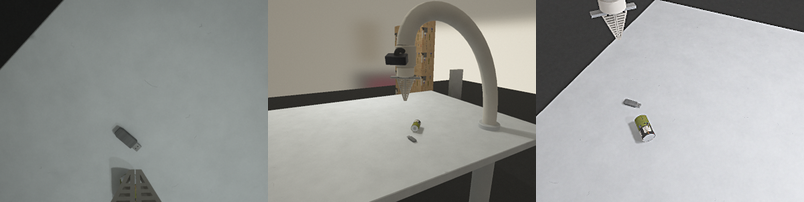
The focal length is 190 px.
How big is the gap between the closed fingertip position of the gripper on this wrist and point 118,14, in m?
0.216

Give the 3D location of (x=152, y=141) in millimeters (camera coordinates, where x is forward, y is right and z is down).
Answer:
(331, 32, 69)

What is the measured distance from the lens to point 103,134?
1.070 feet

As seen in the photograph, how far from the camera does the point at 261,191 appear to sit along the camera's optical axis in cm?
36.3

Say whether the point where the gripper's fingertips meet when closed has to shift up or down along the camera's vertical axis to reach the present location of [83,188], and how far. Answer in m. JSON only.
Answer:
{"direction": "down", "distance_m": 0.108}

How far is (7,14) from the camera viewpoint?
939mm

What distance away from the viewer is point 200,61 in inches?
11.54

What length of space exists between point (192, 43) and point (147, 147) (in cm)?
18.2

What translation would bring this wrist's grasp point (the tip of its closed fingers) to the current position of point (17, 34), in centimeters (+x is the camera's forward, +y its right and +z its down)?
(82.0, -57.9, -38.2)

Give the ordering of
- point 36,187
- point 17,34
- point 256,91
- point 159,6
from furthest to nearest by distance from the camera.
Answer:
point 17,34 > point 36,187 > point 256,91 > point 159,6

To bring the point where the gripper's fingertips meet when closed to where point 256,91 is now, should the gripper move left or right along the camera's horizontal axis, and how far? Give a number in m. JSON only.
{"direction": "right", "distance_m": 0.192}

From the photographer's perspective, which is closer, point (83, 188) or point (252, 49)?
point (252, 49)

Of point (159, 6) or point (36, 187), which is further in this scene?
point (36, 187)

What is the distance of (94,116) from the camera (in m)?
0.317

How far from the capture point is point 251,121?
1.058 ft

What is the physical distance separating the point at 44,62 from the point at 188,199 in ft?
1.135

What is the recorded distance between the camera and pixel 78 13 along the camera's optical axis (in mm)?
272

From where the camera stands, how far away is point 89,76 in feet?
0.978

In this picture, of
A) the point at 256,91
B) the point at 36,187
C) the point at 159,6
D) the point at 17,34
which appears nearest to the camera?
the point at 159,6

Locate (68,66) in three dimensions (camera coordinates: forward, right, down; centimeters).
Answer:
(29.3, -9.9, -5.1)

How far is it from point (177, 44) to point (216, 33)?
0.191 feet

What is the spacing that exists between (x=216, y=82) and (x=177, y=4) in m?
0.129

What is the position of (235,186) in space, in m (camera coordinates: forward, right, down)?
(0.359, 0.187, 0.156)

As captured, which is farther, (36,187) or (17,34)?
(17,34)

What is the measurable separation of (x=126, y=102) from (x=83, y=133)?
9.1cm

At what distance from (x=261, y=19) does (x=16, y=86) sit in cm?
37.6

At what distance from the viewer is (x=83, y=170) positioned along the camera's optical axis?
0.345 meters
